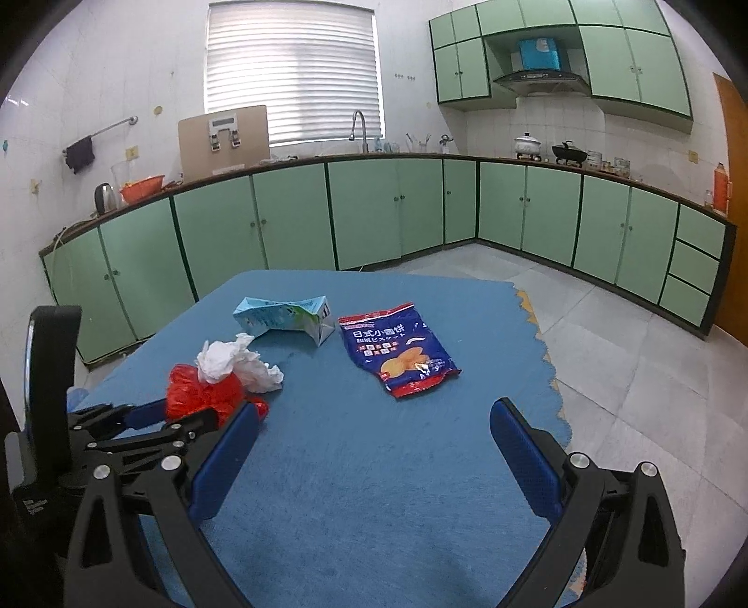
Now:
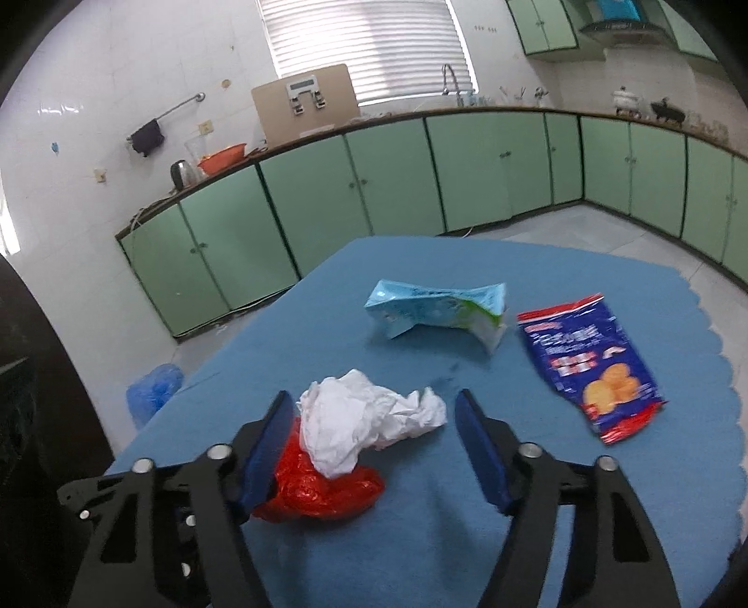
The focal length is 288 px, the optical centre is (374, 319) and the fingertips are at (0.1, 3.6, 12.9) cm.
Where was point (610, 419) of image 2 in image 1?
[400, 381]
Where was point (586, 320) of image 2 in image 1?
[395, 321]
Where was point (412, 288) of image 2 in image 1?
[265, 302]
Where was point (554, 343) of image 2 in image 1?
[364, 336]
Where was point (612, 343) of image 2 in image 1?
[415, 335]
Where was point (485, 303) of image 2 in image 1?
[310, 309]
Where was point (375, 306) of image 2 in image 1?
[238, 314]
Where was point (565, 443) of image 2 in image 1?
[362, 396]
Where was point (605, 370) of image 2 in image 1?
[403, 352]
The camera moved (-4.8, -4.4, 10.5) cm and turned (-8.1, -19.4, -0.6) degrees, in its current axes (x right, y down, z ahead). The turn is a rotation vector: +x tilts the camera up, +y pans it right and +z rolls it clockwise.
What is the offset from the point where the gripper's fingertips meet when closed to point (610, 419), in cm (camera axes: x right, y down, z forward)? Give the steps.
Same point in image 1: (400, 381)
Lens distortion: too large to triangulate
Depth by eye ≈ 13.0 cm
Right of the camera ≈ 15.2 cm
Down from the camera ≈ 6.5 cm
Offset = (right, down, depth) - fingertips = (15.2, 6.5, 13.0) - (0.1, 3.6, 12.9) = (15.1, 2.9, 0.1) cm
If I closed now, would that point be between the fingertips? no
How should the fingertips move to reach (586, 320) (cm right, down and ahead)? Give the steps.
Same point in image 1: (395, 321)
Lens distortion: too large to triangulate
Depth by eye ≈ 19.9 cm
Right of the camera ≈ 18.3 cm
Down from the camera ≈ 0.1 cm
Offset = (right, down, depth) - fingertips = (18.3, 0.1, 19.9) - (0.1, 3.6, 12.9) = (18.2, -3.5, 7.0) cm
If I closed now, would that point be between the fingertips? no
